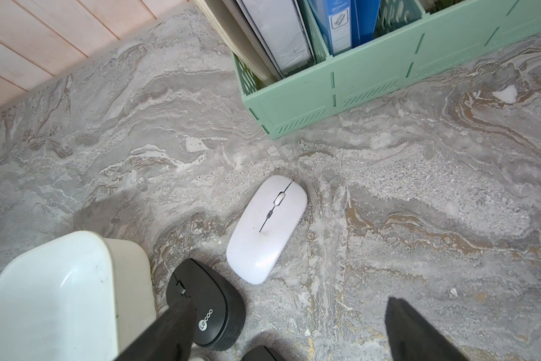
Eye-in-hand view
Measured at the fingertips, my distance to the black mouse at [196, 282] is 0.200m.
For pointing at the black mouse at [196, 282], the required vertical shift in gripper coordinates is down.
